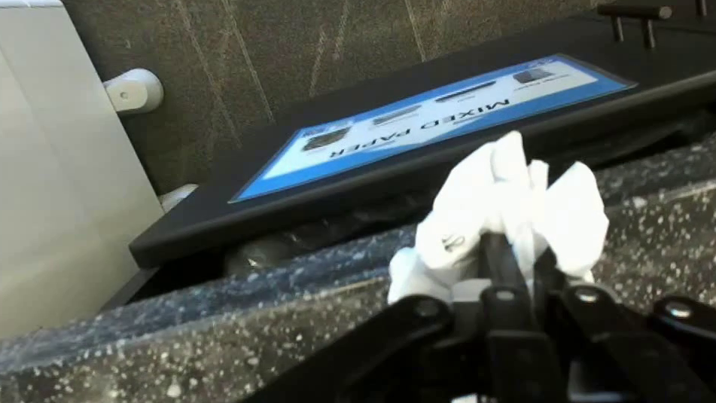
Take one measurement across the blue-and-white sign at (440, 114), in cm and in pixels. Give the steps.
Physical span ≈ 28.2 cm
Endpoints: (265, 167), (593, 69)
Span in the image = √((593 − 265)² + (167 − 69)²) = 342 px
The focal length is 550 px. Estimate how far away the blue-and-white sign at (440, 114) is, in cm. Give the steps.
Distance = focal length × physical span / span in the image = 550 × 28.2 / 342 = 45.4 cm
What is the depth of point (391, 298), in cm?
16.3
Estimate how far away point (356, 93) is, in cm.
80.0
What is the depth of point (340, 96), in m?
0.82
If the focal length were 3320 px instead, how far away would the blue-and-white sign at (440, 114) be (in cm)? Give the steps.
Distance = focal length × physical span / span in the image = 3320 × 28.2 / 342 = 273.8 cm
